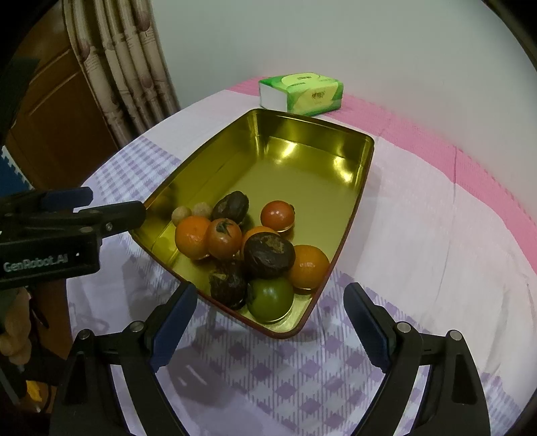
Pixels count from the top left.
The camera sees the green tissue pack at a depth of 285 mm.
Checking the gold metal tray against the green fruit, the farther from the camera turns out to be the gold metal tray.
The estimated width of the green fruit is 34 mm.
